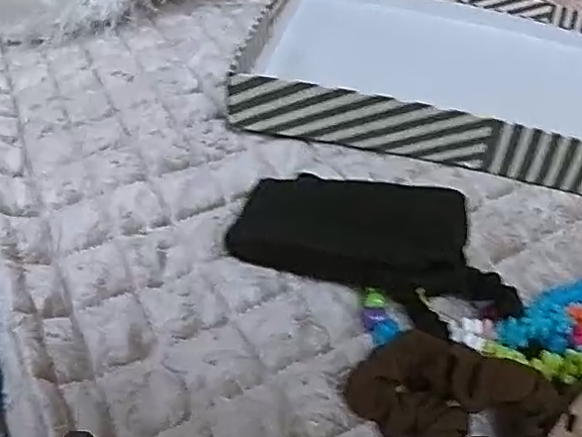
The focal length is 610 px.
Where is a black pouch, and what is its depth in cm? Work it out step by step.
Pixel: (390, 238)
Endpoints: (254, 189), (508, 285)
Span in pixels = sqrt((508 - 254)**2 + (285 - 189)**2) = 272 px
True span ~ 11.9 cm
Depth = focal length * true span / span in pixels = 610 * 11.9 / 272 = 26.7 cm
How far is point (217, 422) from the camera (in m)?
0.22
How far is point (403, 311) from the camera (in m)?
0.26
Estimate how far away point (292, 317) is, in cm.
25.5
